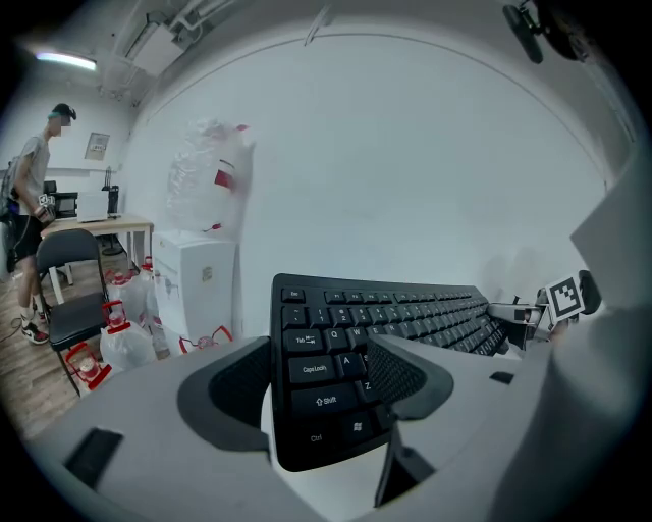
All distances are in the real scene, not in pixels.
Question: Quick check: how far is the spot at (x=370, y=137) from the spot at (x=241, y=199)?
Answer: 24.5 inches

Question: The keyboard near (x=347, y=357) or the spot at (x=370, y=137): which one is nearer the camera?
Answer: the keyboard near (x=347, y=357)

Question: Checking: how far is the spot at (x=241, y=199) from my camera right now?
Answer: 25.9 inches

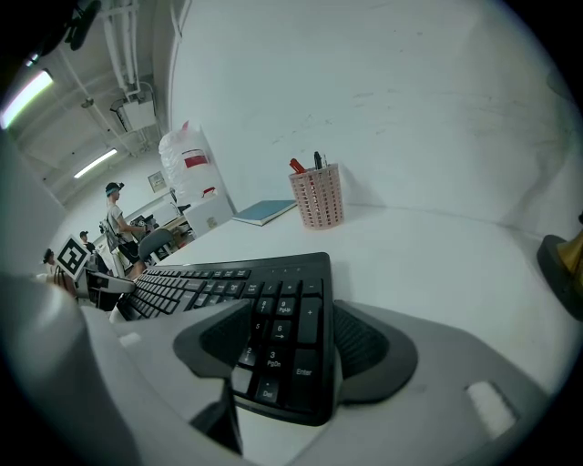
Question: Quick check: how far is the keyboard near (x=228, y=278) from the spot at (x=326, y=219)?
Answer: 6.8 inches

Question: The spot at (x=191, y=127) or the keyboard near (x=228, y=278): which one is nearer the camera?
Answer: the keyboard near (x=228, y=278)

Question: Checking: how far is the spot at (x=378, y=213) from my camera right now?
Answer: 9.0 inches

